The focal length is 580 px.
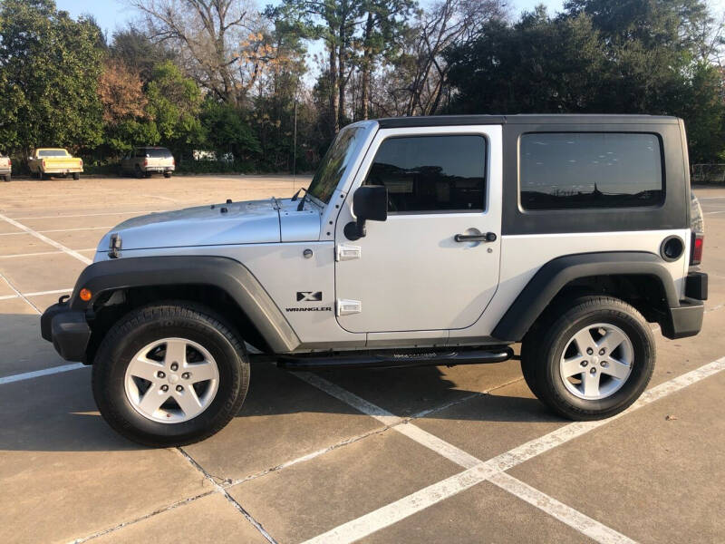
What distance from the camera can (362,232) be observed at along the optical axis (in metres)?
3.50

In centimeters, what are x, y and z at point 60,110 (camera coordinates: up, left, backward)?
(841, 1571, -3027)

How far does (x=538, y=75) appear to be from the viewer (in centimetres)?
3331

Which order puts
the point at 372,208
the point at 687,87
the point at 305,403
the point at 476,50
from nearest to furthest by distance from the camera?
the point at 372,208 < the point at 305,403 < the point at 687,87 < the point at 476,50

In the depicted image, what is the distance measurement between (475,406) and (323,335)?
125cm

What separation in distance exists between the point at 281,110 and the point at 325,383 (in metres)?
38.8

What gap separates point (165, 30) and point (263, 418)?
44.3 m

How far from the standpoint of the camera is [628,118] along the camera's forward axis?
149 inches

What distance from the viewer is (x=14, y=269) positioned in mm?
8484

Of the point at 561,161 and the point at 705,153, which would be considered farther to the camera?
the point at 705,153

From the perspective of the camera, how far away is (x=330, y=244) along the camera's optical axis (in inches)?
139

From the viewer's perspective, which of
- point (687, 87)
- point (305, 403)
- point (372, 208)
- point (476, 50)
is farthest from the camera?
point (476, 50)

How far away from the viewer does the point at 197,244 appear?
137 inches

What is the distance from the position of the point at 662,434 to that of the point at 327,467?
2136 millimetres

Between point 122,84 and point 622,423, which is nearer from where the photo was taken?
point 622,423

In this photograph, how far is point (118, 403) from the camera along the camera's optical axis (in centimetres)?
338

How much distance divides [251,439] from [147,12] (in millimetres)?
45418

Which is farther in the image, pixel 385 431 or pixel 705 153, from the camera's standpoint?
pixel 705 153

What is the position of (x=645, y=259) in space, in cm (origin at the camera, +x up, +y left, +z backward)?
(8, -182, -375)

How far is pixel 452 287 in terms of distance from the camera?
145 inches

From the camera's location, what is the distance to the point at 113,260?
11.2 ft

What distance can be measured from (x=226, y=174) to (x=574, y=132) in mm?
36176

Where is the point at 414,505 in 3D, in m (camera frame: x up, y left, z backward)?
(-1.18, -0.26, -2.94)
